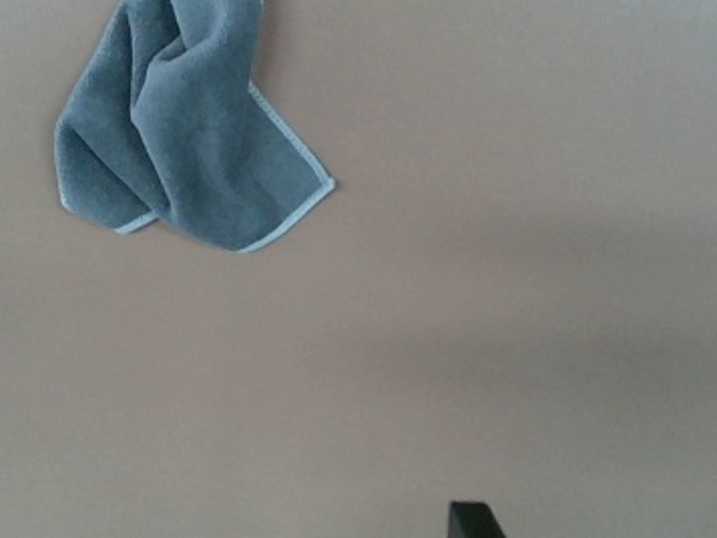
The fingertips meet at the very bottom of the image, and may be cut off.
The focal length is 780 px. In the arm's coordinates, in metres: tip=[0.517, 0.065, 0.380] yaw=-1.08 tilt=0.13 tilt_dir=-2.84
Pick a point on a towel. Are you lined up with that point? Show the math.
Towel: pixel (185, 125)
Going straight down, the gripper lands at: (271, 190)
Gap right in the picture: about -0.052 m
Gap up in the picture: about 0.048 m
Picture right, in the arm's axes = (cos(yaw), sin(yaw)) = (cos(-1.08), sin(-1.08)) = (0.471, -0.882)
Picture up, in the arm's axes = (-sin(yaw), cos(yaw)) = (0.882, 0.471)
Move = gap right * picture right + gap up * picture up = -0.052 * (0.471, -0.882) + 0.048 * (0.882, 0.471) = (0.018, 0.068) m
Goal = tip + move = (0.517, 0.065) + (0.018, 0.068) = (0.535, 0.133) m
Length of the move = sqrt(0.018^2 + 0.068^2) = 0.070 m
Lined up (within 0.02 m)? 0.070 >= 0.02, so no
